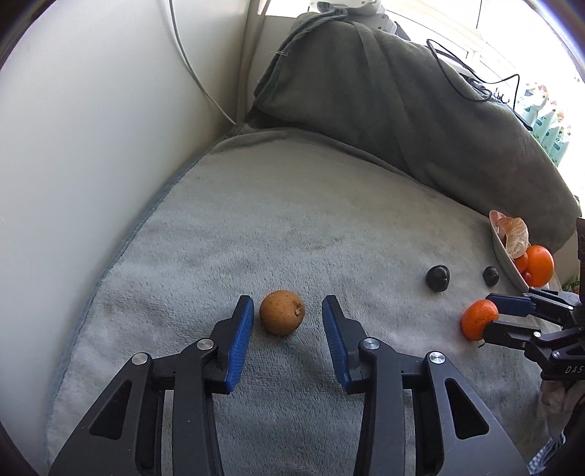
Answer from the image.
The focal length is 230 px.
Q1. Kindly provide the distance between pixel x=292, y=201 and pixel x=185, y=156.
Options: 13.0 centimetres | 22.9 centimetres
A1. 13.0 centimetres

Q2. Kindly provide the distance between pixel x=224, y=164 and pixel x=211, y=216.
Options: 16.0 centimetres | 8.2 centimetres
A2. 8.2 centimetres

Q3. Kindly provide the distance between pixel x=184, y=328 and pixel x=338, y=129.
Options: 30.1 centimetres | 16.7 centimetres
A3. 30.1 centimetres

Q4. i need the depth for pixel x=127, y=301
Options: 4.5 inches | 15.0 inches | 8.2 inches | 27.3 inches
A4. 4.5 inches

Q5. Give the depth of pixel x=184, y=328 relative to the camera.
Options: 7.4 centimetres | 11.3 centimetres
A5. 11.3 centimetres

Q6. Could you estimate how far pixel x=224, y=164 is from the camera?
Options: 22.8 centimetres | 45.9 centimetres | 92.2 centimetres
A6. 22.8 centimetres

